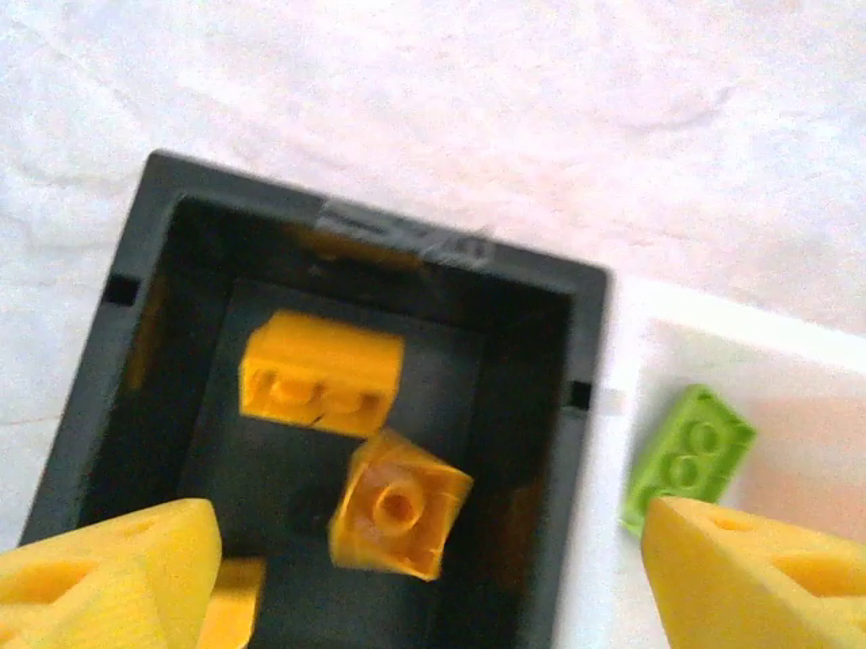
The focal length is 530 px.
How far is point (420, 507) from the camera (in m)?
0.157
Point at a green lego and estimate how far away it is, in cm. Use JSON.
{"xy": [688, 453], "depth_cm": 20.9}
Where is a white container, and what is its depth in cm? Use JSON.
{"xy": [757, 356], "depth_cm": 16.1}
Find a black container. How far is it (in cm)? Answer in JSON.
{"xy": [585, 356], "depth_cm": 13.5}
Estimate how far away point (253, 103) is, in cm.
21.1
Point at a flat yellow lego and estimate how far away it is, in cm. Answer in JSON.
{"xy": [322, 372], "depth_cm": 16.9}
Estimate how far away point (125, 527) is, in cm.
7.8
